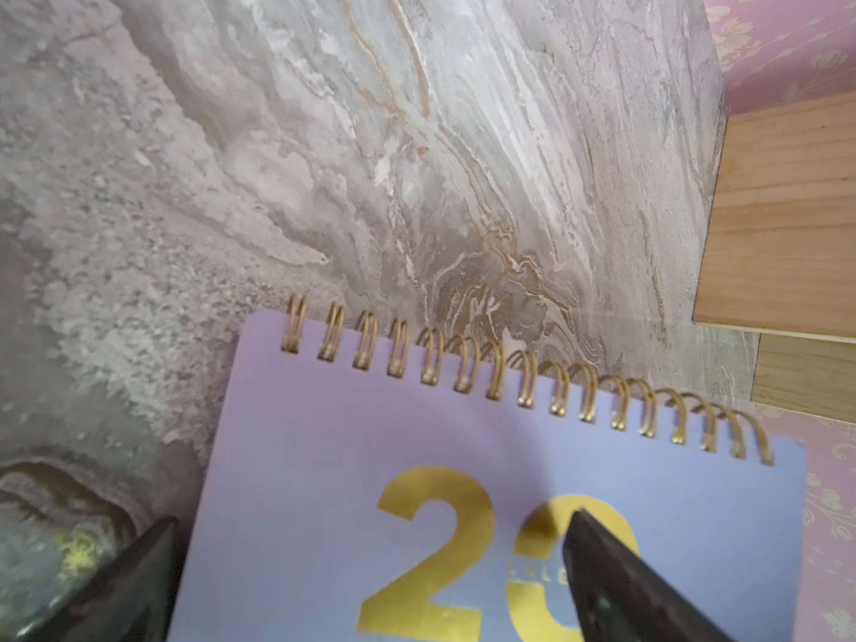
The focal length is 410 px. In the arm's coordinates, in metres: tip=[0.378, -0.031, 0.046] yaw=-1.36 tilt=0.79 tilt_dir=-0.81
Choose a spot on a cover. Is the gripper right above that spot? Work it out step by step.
Cover: at (429, 449)
Where the gripper would land: (377, 532)
Offset right in the image ≈ 0.013 m
Offset up in the image ≈ 0.016 m
Image right, in the arm's axes = (cos(yaw), sin(yaw)) = (cos(-1.36), sin(-1.36)) = (0.209, -0.978)
Image up, in the arm's axes = (-sin(yaw), cos(yaw)) = (0.978, 0.209)
Move = offset right × image right + offset up × image up = 0.013 × (0.209, -0.978) + 0.016 × (0.978, 0.209) = (0.018, -0.009) m
New position = tip + move = (0.378, -0.031) + (0.018, -0.009) = (0.396, -0.040) m
Distance to move = √(0.018² + (-0.009)²) = 0.02012 m
Lined up (within 0.02 m)? 0.02012 ≥ 0.02, so no
